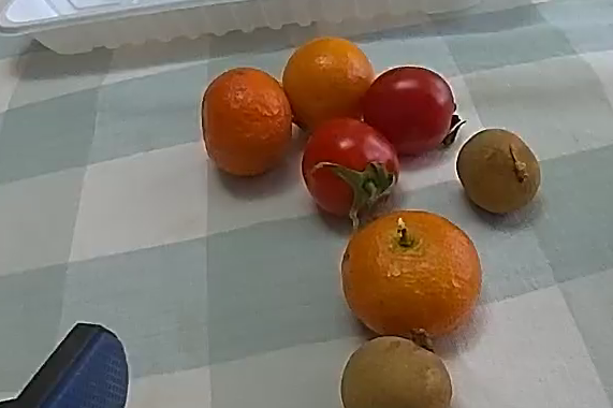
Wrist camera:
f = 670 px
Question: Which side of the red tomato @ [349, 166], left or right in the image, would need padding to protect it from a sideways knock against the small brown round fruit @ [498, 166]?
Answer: right

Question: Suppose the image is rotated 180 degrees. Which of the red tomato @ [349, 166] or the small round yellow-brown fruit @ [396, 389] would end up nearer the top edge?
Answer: the small round yellow-brown fruit

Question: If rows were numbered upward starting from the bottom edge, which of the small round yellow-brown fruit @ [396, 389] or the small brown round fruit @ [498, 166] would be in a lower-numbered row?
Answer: the small round yellow-brown fruit

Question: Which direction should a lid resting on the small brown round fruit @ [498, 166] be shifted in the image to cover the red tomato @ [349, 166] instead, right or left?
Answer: left

